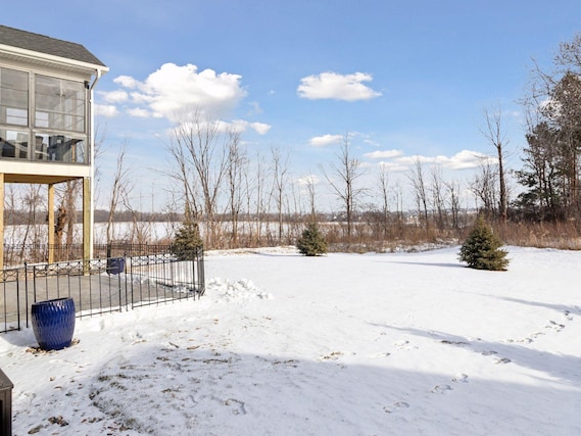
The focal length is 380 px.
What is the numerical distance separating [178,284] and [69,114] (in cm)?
623

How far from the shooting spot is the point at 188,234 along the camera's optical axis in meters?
17.9

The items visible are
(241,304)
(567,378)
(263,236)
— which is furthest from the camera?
(263,236)

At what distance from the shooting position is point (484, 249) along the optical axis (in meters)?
13.3

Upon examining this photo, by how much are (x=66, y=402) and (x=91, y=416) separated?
48 cm

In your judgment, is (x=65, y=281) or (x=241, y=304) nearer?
(x=241, y=304)

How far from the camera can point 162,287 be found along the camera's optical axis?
978 centimetres

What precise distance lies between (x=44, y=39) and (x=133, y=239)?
489 inches

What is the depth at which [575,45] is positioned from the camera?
65.3 feet

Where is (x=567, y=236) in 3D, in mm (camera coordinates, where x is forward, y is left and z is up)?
(19990, -14784, -984)

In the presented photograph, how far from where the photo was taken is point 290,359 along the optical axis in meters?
5.03

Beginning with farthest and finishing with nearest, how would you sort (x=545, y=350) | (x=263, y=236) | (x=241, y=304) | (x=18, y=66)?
(x=263, y=236)
(x=18, y=66)
(x=241, y=304)
(x=545, y=350)

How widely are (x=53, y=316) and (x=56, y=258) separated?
13.0 meters

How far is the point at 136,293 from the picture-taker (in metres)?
8.94

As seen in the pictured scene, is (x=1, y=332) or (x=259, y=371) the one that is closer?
(x=259, y=371)

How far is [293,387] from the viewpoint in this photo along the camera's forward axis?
13.6 ft

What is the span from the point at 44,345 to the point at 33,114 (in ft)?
26.2

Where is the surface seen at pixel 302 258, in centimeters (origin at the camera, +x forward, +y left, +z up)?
(1756, -57, -190)

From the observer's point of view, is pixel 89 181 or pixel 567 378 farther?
pixel 89 181

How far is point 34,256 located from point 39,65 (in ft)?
32.2

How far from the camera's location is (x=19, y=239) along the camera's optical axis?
1889cm

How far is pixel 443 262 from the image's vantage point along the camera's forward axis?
15586mm

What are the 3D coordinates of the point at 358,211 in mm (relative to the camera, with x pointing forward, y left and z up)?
(30387, -5524, 491)
